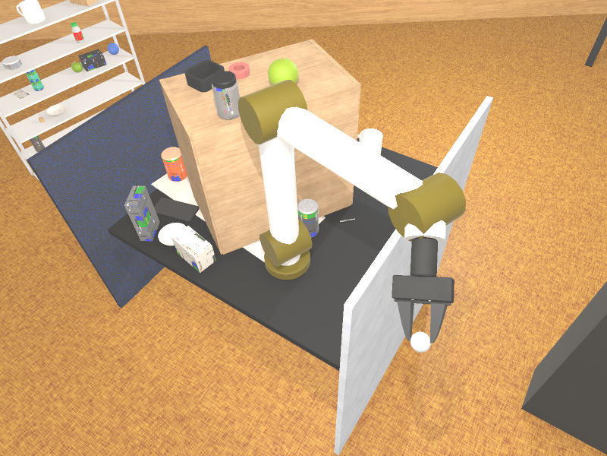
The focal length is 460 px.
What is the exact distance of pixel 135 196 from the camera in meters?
1.414

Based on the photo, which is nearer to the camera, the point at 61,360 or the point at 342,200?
the point at 342,200

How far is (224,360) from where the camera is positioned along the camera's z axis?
6.628 feet

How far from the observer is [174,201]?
5.321 feet

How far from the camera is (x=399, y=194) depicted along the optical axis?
3.059 ft

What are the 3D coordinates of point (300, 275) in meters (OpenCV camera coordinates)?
(-0.010, 0.145, 1.396)

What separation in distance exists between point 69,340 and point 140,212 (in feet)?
3.492

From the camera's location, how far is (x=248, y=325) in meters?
2.131

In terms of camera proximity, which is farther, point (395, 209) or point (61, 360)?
point (61, 360)

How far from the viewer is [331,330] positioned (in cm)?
128.0

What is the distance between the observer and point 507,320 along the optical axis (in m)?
2.107

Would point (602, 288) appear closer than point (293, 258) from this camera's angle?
No

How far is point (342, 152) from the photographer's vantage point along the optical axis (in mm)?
958

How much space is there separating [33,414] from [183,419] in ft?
2.077

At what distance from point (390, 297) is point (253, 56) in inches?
32.03

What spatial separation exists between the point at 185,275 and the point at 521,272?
169.0cm

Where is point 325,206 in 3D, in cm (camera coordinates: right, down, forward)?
(7.3, -7.3, 153.4)
